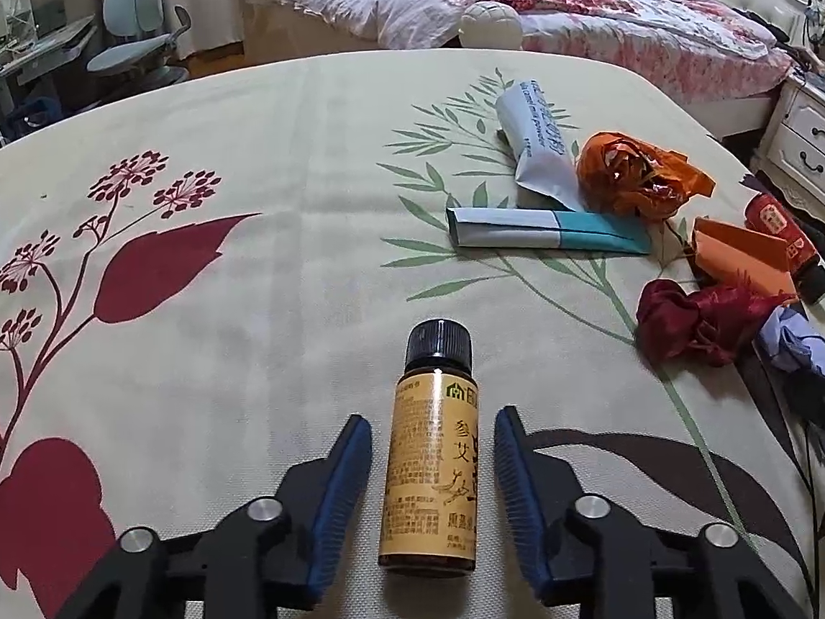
in the picture, is the small brown bottle down or up relative to the orange wrapper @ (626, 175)?
Down.
From the camera's view, does the orange wrapper sit to the right or to the left of the small brown bottle?
Right.
If a person carried the orange wrapper to the small brown bottle, would they be moving it farther from the camera or closer to the camera?
Closer.
